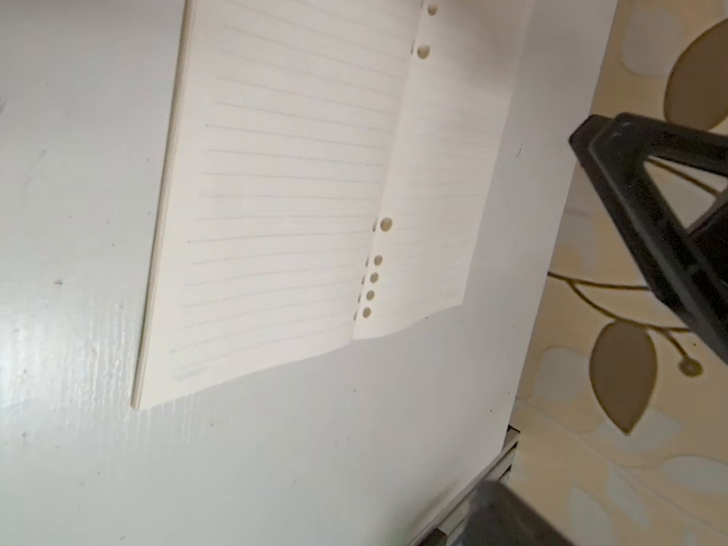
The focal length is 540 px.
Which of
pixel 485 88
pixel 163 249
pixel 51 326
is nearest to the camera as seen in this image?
pixel 51 326

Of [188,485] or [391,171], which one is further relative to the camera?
[391,171]

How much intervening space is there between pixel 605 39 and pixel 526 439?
1.406ft

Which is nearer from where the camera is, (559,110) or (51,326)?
(51,326)

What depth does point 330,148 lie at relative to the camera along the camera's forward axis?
248 millimetres

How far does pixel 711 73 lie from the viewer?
2.006 feet

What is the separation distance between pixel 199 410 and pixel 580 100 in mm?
463

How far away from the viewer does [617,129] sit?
0.741 ft

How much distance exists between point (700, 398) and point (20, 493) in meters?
0.65

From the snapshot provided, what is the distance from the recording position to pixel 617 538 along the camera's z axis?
0.72m

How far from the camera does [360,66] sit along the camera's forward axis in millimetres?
248

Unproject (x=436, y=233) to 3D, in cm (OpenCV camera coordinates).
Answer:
(4.1, -2.5, 37.2)

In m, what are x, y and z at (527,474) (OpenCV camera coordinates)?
(0.175, 0.217, 0.756)

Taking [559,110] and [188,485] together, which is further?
[559,110]

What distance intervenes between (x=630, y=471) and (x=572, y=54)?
427 millimetres

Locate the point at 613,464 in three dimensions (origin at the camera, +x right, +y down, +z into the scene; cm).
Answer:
(24.7, 18.5, 70.9)

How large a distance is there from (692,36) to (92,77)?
0.63 meters

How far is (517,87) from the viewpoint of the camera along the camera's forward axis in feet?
1.36

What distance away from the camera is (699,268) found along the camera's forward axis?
231mm

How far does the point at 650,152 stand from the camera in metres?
0.23

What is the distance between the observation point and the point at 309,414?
30.4 centimetres

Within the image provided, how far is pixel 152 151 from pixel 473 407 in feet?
1.45

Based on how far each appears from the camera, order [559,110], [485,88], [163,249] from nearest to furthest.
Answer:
1. [163,249]
2. [485,88]
3. [559,110]
